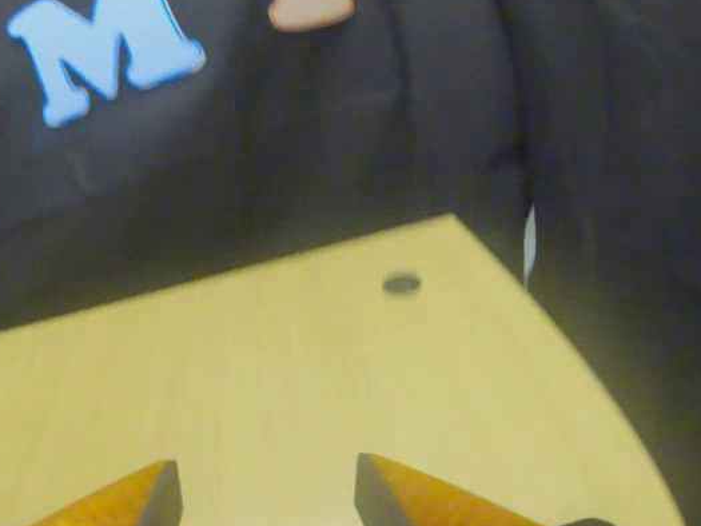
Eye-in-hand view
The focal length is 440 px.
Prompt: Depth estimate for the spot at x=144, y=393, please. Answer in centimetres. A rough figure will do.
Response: 48cm.

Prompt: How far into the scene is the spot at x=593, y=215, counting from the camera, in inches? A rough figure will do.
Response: 31in.

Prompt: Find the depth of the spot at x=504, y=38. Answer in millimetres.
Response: 759mm.

